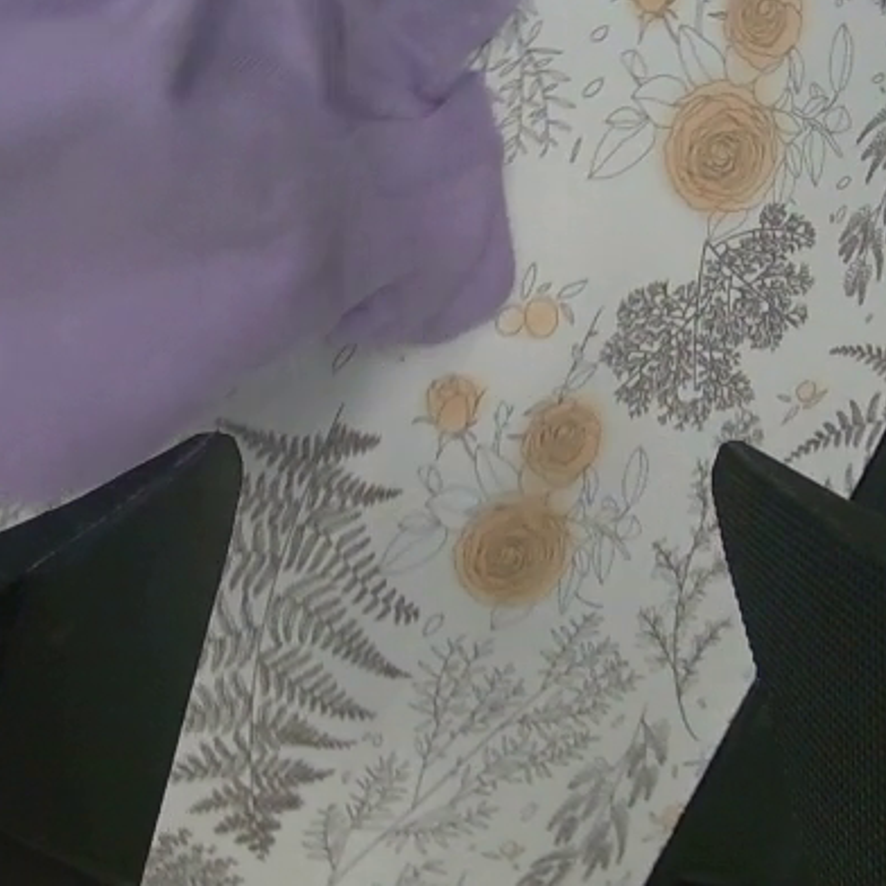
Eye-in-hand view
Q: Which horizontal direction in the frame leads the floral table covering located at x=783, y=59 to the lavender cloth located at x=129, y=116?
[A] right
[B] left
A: B
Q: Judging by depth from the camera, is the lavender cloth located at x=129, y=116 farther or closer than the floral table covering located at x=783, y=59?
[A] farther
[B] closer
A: B
